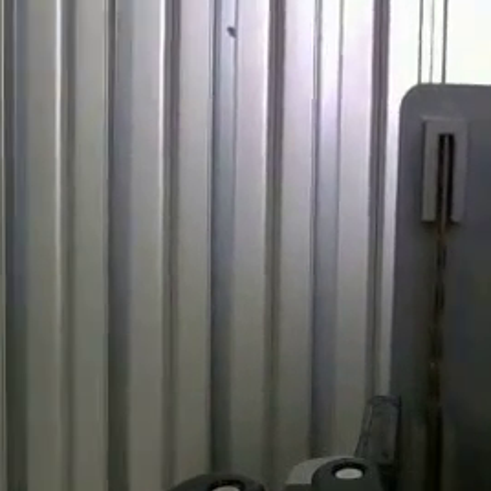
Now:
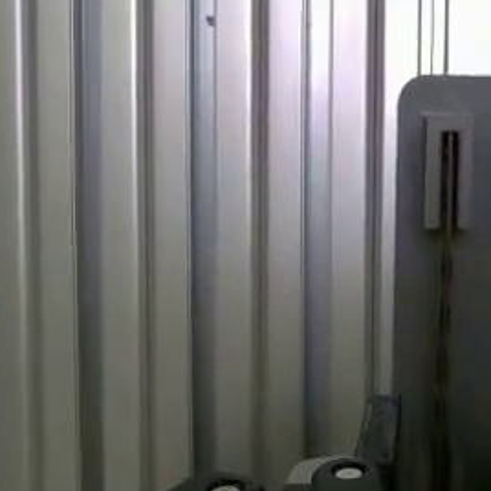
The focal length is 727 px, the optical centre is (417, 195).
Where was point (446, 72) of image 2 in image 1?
[443, 81]
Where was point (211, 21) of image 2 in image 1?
[233, 32]
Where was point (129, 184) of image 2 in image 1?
[156, 177]
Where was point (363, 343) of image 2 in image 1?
[366, 324]
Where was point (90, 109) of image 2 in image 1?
[122, 109]
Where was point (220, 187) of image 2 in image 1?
[239, 182]
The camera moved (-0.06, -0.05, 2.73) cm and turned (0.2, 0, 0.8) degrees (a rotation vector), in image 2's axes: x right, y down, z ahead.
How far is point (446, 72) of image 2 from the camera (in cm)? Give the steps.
Match in image 1: (443, 81)
Lens distortion: small
With the camera's turn undone = (443, 81) rotated by (-0.2, 0, -0.8) degrees = (441, 83)
Parallax in y = 83 - 72 = 11 px
Pixels from centre = 83 - 195 = -112 px
Depth = (focal length × move down - pixels from centre × move ahead) / parallax = (727 × (-0.05) - (-112) × 2.73) / 11 = (-36.35 - (-305.76)) / 11 = 269.41 / 11 = 24.5 cm
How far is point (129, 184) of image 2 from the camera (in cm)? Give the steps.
Match in image 1: (156, 177)
Lens distortion: small
With the camera's turn undone = (156, 177) rotated by (-0.2, 0, -0.8) degrees = (156, 183)
Parallax in x = 156 - 129 = 27 px
Pixels from centre = 156 - 417 = -261 px
Depth = (focal length × move right - pixels from centre × move ahead) / parallax = (727 × (-0.06) - (-261) × 2.73) / 27 = (-43.62 - (-712.53)) / 27 = 668.91 / 27 = 24.8 cm
